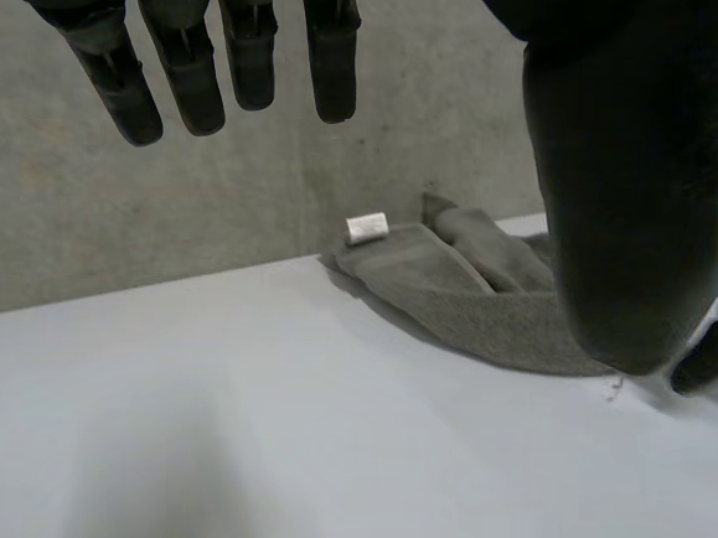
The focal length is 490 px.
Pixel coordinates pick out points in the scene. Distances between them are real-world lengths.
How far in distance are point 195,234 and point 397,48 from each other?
0.370m

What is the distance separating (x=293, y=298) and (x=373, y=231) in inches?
4.85

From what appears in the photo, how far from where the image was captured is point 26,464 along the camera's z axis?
0.336 m

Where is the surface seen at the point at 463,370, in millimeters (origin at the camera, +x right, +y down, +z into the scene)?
(89, 87, 423)

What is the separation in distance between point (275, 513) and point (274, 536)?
0.58 inches

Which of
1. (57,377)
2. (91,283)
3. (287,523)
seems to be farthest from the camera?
(91,283)

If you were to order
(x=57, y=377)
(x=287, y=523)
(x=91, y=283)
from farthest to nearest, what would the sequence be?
(x=91, y=283), (x=57, y=377), (x=287, y=523)

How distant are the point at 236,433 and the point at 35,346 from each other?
27.7cm

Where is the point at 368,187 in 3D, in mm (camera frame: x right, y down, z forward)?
(14, -119, 711)

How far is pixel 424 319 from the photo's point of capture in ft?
1.510

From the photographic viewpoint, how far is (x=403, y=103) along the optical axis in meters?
0.689

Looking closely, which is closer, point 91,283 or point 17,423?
point 17,423

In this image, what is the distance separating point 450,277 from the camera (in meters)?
0.480

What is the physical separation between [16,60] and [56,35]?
0.048 m

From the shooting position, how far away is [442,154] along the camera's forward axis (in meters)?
0.741

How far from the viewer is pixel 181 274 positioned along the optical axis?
0.640m

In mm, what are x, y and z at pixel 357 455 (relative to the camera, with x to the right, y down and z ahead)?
(-1, 128, 334)

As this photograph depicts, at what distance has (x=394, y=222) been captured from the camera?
74.8cm

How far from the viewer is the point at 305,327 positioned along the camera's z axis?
506mm

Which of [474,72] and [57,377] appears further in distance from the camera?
[474,72]

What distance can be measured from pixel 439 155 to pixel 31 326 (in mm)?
581

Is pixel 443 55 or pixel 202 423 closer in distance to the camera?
pixel 202 423

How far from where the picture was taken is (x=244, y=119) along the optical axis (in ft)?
1.993
